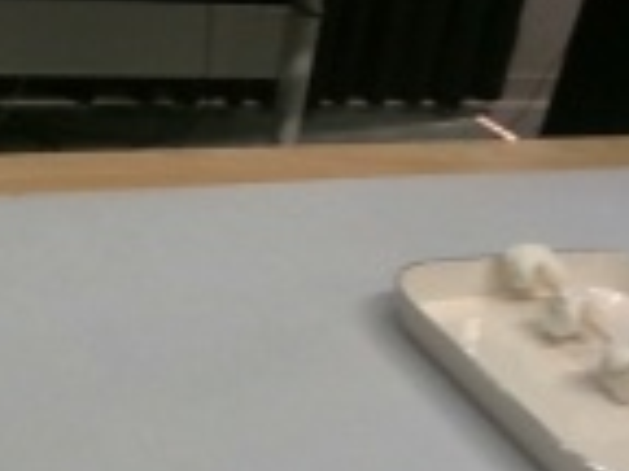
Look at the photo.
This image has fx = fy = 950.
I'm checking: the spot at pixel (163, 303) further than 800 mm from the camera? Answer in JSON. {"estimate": false}
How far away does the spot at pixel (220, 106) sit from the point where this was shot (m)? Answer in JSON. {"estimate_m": 2.316}
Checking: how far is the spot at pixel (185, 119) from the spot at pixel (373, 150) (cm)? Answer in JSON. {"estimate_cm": 163.3}
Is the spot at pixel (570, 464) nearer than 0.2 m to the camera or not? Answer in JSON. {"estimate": false}
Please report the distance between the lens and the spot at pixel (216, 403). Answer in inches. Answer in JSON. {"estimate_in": 13.2}
